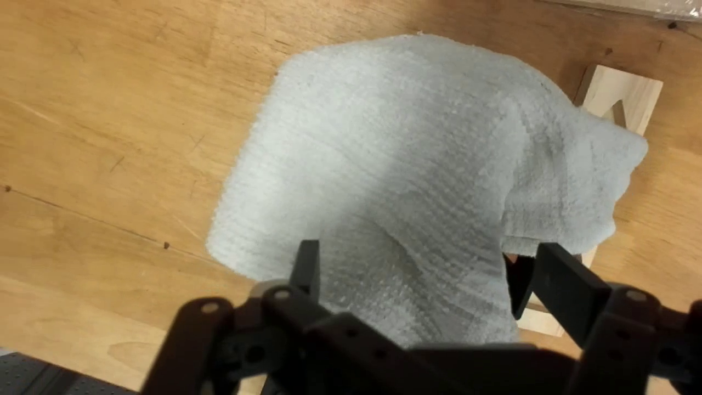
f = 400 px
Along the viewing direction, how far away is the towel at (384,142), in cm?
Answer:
17
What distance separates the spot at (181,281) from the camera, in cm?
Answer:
35
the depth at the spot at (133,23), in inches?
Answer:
12
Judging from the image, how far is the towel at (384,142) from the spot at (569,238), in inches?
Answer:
4
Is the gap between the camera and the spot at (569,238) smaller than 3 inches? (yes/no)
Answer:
no
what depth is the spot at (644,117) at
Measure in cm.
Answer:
30
